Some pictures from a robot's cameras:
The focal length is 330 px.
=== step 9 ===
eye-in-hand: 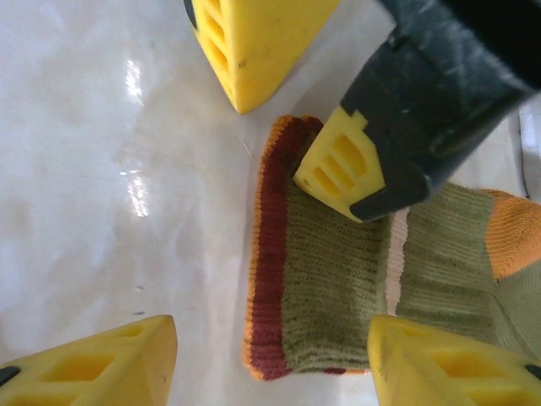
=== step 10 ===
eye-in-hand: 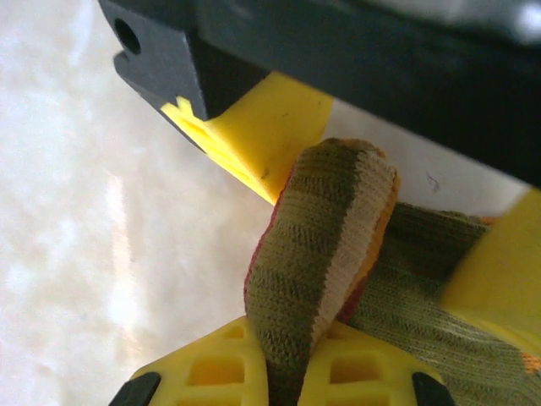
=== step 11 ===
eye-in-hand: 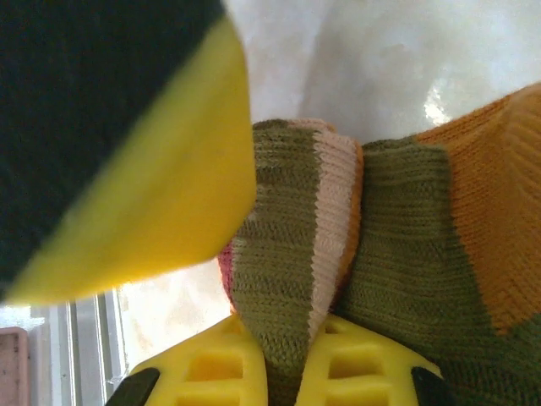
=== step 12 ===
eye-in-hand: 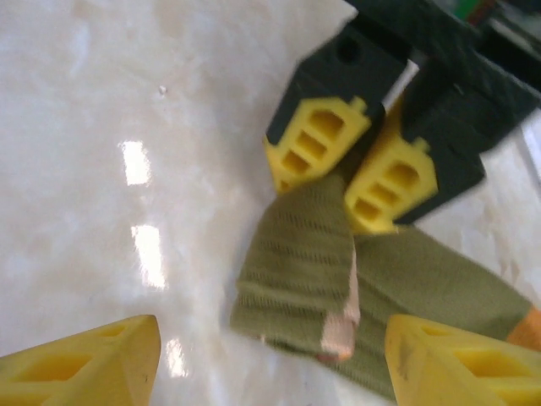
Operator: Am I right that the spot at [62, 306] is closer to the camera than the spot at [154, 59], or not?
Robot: yes
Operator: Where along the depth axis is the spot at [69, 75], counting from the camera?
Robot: 14 cm.
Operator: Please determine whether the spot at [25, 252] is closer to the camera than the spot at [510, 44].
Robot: no
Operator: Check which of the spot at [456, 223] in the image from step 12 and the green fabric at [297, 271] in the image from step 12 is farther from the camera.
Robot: The spot at [456, 223] in the image from step 12 is further away.
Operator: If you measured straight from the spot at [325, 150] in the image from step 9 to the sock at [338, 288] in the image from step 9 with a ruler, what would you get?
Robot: 6 cm or so.
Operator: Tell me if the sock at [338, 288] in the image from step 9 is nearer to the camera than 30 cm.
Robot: yes
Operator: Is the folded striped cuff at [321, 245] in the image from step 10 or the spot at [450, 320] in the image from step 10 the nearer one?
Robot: Going with the folded striped cuff at [321, 245] in the image from step 10.
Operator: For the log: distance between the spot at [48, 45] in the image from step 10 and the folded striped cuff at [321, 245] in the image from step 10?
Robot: I'd say 13 cm.
